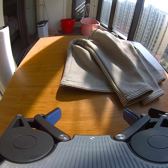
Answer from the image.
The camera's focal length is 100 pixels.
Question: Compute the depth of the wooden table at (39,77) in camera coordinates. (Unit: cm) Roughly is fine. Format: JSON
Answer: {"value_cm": 25}

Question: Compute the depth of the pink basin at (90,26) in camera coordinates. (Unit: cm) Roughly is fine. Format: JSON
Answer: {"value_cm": 167}

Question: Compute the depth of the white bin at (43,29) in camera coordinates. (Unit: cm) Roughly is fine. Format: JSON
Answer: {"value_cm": 149}

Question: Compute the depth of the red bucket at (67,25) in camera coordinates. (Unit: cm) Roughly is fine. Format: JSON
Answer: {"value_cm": 178}

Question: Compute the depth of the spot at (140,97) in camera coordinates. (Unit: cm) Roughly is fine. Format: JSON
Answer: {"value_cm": 19}

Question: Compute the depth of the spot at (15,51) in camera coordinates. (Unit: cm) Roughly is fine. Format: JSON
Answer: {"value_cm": 132}

